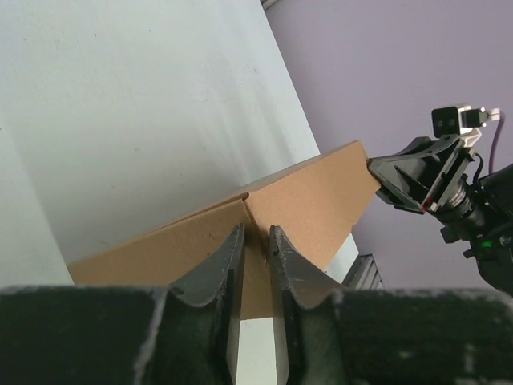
Q1. If the hand keeps moving straight where it points, how far until the fingertips are level with the cardboard located at column 316, row 198?
a. 15 cm
b. 5 cm
c. 3 cm
d. 9 cm
A1. b

Q2. Sighting down the gripper, is the cardboard located at column 316, row 198 within 4.2 cm of that line?
a. Yes
b. No
A2. b

